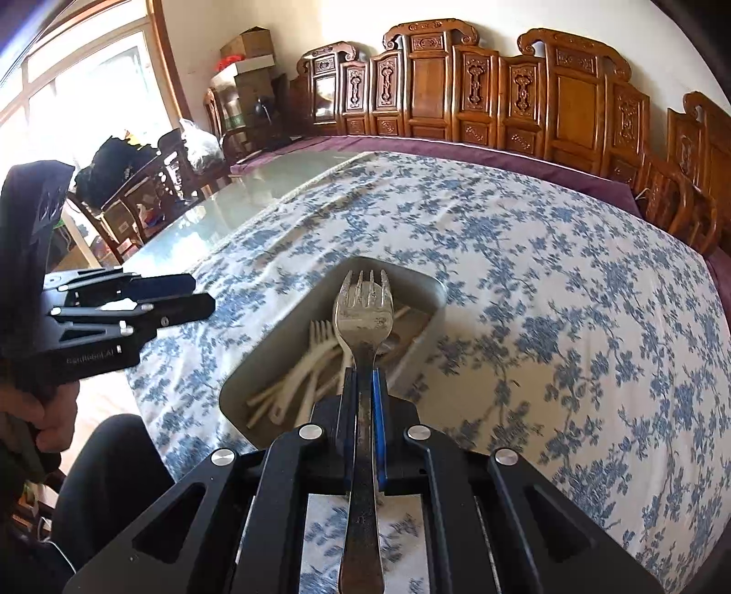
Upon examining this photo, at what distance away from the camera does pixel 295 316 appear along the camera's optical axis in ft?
0.870

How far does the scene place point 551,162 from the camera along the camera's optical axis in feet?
2.792

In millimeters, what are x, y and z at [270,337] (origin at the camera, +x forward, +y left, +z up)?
(246, 85, -27)

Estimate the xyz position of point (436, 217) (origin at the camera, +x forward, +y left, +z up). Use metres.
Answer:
(0.432, -0.118, 0.148)

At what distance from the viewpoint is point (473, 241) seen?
37.2cm

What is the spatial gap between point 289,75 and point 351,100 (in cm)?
65.6

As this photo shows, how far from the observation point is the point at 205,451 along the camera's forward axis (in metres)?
0.223

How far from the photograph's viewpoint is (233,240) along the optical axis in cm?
49.8

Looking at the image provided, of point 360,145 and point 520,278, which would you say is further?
point 360,145

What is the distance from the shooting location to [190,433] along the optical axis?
238mm

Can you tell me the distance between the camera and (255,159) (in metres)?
1.386

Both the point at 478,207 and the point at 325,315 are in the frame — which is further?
the point at 478,207

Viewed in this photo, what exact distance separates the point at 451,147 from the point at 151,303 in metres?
1.256

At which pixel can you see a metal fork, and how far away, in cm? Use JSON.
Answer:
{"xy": [363, 311], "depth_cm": 13.2}

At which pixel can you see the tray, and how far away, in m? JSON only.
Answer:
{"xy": [274, 347], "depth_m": 0.253}

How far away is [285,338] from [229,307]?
0.155 metres

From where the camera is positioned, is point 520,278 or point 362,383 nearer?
point 362,383

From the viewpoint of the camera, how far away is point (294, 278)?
0.380 m

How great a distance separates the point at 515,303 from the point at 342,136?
155.1 centimetres
